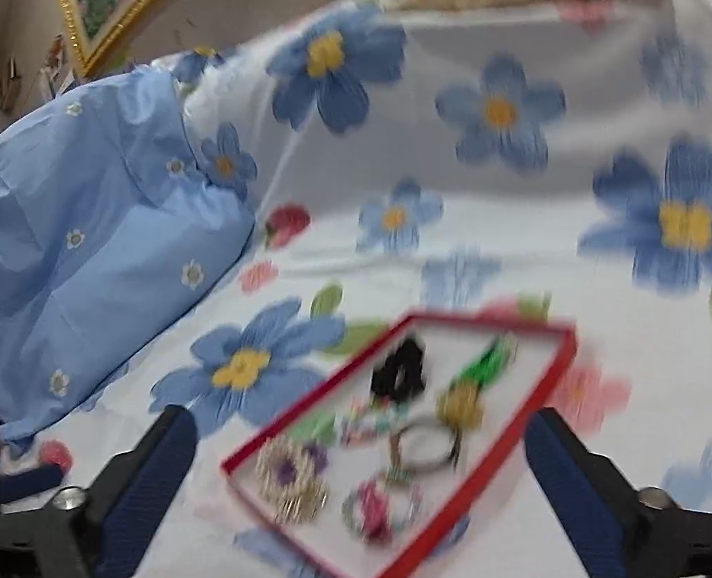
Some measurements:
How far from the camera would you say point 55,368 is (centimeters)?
57.3 centimeters
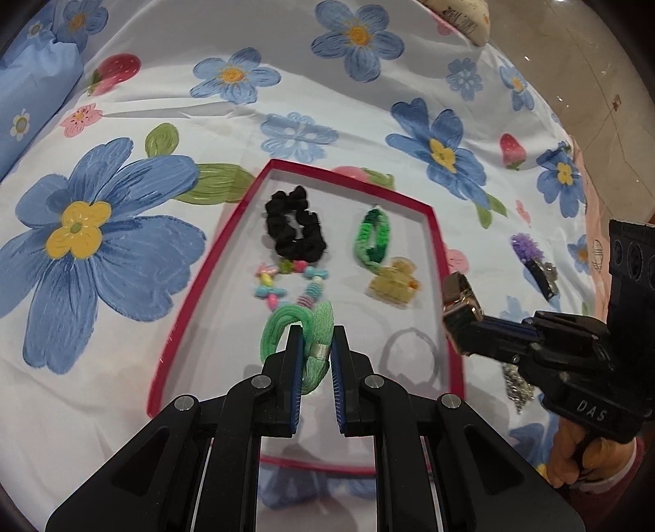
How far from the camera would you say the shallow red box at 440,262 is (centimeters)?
24.7 centimeters
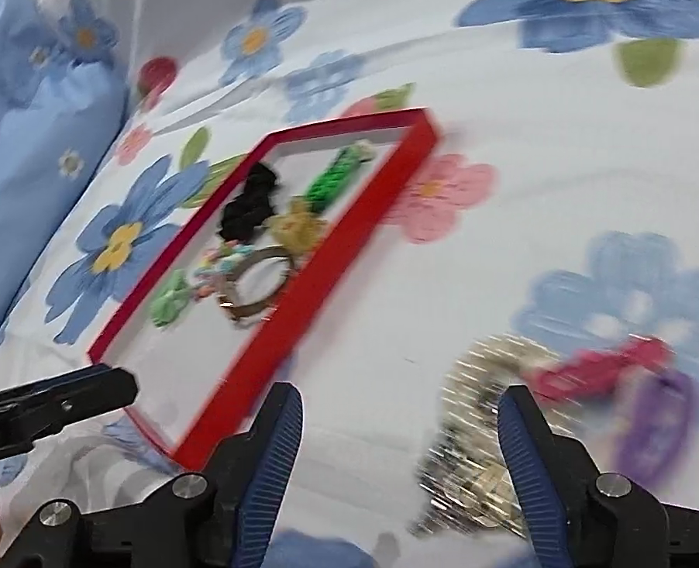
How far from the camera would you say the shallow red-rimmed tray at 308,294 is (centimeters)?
27.9 centimeters
